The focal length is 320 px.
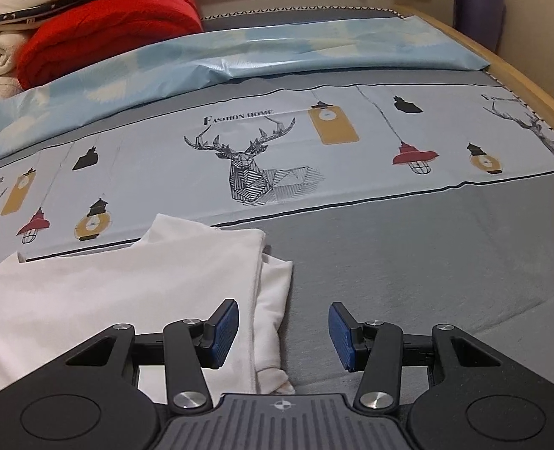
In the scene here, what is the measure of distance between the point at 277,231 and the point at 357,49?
62.1cm

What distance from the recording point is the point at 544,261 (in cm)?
30.1

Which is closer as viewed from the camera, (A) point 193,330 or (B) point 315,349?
(A) point 193,330

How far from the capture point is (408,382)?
0.23 meters

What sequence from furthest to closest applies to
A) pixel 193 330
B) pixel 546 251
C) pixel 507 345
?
pixel 546 251
pixel 507 345
pixel 193 330

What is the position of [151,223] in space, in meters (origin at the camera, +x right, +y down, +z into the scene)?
(-0.164, -0.003, 0.394)

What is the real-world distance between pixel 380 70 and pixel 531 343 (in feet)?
2.12

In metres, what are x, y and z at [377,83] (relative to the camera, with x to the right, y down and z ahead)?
(0.213, -0.305, 0.610)

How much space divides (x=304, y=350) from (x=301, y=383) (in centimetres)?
3.2

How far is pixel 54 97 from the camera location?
0.69m

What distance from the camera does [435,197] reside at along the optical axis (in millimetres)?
386

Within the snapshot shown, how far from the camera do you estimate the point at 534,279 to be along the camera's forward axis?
288mm

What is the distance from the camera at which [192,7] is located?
77.1 cm

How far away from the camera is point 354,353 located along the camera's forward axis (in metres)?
0.09

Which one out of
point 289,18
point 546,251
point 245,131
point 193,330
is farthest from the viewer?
point 289,18

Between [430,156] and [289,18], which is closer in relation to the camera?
[430,156]

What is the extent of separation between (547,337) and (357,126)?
42.2cm

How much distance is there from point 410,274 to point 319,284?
98mm

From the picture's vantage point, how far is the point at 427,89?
593 mm

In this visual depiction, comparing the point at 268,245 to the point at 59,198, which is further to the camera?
the point at 59,198

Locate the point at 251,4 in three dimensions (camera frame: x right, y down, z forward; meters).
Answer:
(-0.107, -0.905, 1.077)

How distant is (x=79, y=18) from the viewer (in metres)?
0.59

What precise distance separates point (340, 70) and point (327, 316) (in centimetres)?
58.2
